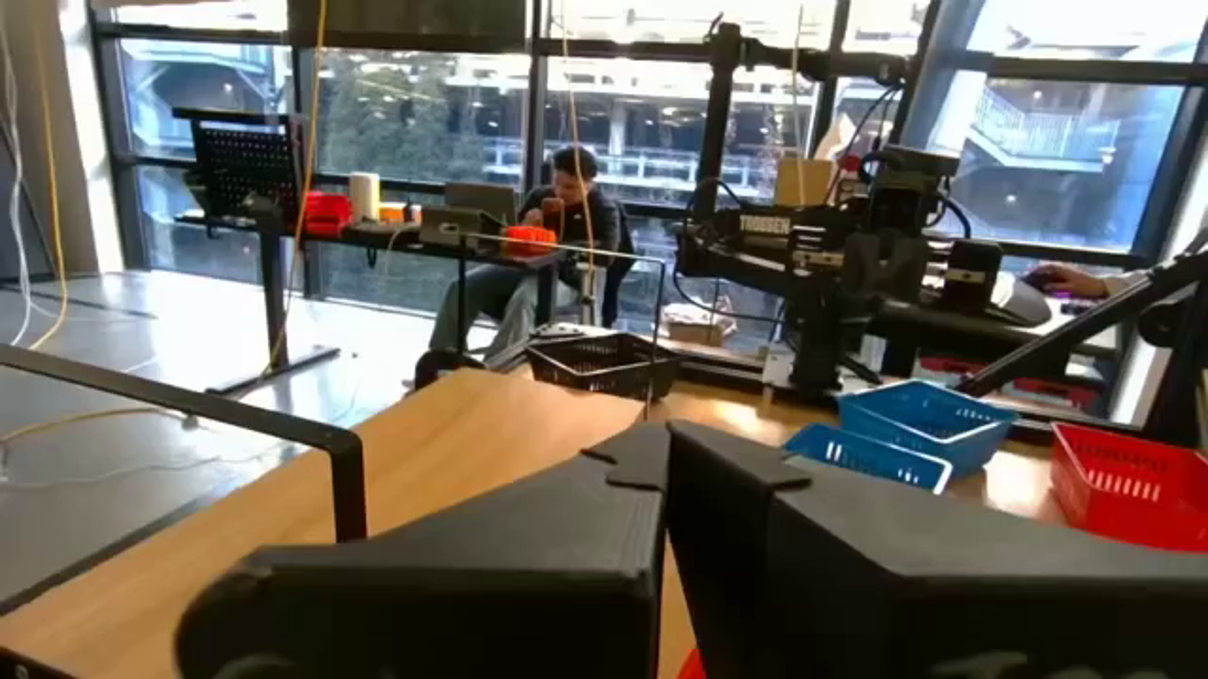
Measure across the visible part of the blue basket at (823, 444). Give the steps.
True size ≈ 13.4 cm
Edge pixels: (794, 435), (949, 477)
Size in the image = √((949 − 794)² + (477 − 435)²) = 161 px
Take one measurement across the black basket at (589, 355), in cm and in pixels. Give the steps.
True size ≈ 18.7 cm
Edge pixels: (527, 349), (674, 373)
Size in the image = √((674 − 527)² + (373 − 349)²) = 149 px
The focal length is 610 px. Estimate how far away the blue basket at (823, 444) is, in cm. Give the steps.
Distance = focal length × true size / size in the image = 610 × 13.4 / 161 = 50.8 cm
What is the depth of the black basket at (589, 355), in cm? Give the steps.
Distance = focal length × true size / size in the image = 610 × 18.7 / 149 = 76.6 cm
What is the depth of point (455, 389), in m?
0.636
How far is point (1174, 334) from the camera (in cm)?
59.8
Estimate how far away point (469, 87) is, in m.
2.826
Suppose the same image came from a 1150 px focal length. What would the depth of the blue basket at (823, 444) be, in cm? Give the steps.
Distance = focal length × true size / size in the image = 1150 × 13.4 / 161 = 95.7 cm
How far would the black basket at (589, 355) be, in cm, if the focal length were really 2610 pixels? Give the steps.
Distance = focal length × true size / size in the image = 2610 × 18.7 / 149 = 327.6 cm
